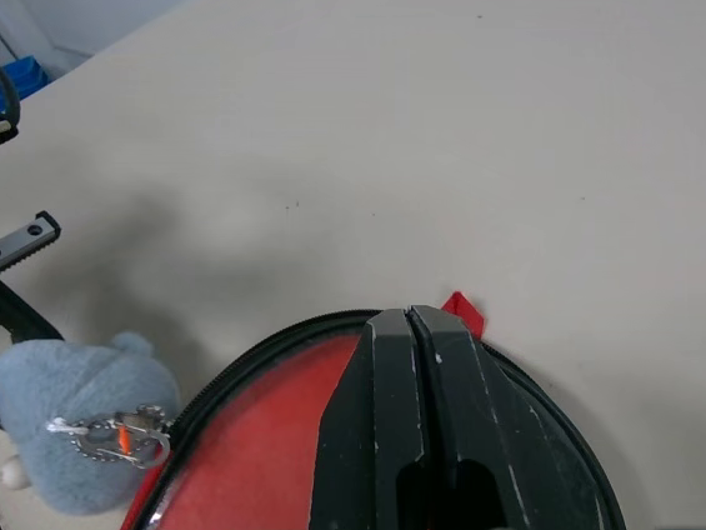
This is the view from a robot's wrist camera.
[INFO] the point at [54, 483] range from camera: 0.18m
[INFO] depth reading for the point at [572, 385]: 0.20m
[INFO] additional distance the point at [136, 275] beyond the point at [1, 246]: 0.08m
[INFO] depth reading for the point at [78, 359]: 0.19m
[INFO] camera range to the point at [323, 459]: 0.06m
[INFO] the point at [155, 295] camera distance: 0.29m
[INFO] distance from the point at [155, 295] to the point at [572, 385]: 0.23m
